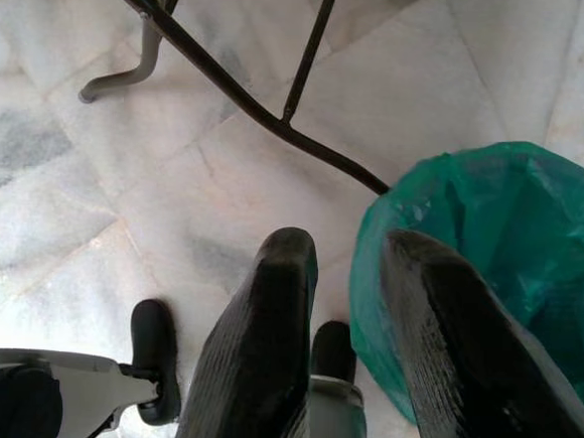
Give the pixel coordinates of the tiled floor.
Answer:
(65,183)

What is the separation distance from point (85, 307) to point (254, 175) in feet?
1.213

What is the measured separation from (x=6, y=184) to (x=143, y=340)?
0.420 meters

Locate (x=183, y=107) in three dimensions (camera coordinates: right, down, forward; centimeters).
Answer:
(-20.1, -20.8, 74.9)

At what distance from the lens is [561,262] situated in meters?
0.445

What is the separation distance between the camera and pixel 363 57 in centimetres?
73.0

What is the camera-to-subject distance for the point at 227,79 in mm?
500

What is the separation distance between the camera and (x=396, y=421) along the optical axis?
610mm

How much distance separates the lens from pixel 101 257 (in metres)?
0.708

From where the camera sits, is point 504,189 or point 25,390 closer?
point 25,390

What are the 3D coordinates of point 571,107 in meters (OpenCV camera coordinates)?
(0.472, -0.189, 0.686)

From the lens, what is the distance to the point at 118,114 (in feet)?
2.504

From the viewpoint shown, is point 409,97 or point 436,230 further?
point 409,97

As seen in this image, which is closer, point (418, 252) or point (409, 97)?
point (418, 252)

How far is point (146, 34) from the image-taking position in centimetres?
49.8

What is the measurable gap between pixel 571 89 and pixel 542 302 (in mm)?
411

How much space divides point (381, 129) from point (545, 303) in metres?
0.364

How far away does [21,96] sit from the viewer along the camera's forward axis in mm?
801
